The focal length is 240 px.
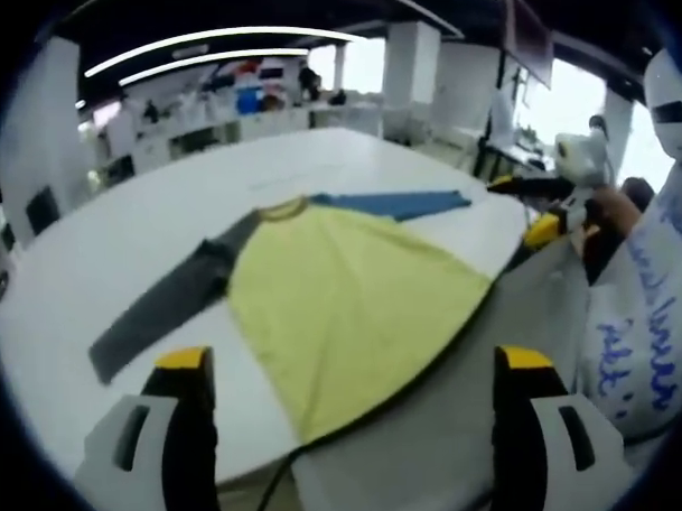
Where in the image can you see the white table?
[120, 245]

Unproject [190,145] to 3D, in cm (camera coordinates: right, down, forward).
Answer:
(-205.1, -146.7, 250.0)

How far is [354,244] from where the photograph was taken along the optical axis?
1.401ft

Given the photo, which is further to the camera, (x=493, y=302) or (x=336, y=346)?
(x=493, y=302)

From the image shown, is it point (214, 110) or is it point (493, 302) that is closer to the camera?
point (493, 302)

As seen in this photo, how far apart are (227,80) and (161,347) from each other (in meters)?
6.350

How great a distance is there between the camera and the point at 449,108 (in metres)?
3.919

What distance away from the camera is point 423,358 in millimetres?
263

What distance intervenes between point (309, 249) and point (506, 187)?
0.329m

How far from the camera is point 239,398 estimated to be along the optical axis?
0.701ft

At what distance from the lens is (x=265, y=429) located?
0.190 m

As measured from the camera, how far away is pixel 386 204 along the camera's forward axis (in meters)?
0.550

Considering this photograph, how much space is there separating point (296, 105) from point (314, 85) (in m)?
1.296

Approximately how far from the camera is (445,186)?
2.230 ft

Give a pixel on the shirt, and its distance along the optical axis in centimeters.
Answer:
(344,290), 34.5 centimeters

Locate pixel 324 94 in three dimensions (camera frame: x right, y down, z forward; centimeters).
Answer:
(-30.2, -258.9, 321.7)

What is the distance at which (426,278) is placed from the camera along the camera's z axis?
1.210 feet

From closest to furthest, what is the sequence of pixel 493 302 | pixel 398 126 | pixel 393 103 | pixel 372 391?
pixel 372 391 < pixel 493 302 < pixel 398 126 < pixel 393 103

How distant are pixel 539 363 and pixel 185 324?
0.375 m
